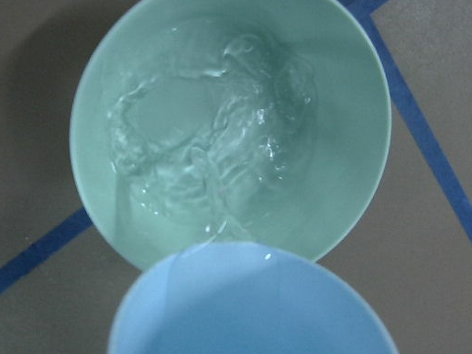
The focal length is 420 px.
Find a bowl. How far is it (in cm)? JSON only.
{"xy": [229, 121], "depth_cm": 19.0}
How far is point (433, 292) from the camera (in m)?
0.24
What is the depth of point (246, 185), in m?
0.20
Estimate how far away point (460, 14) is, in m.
0.20
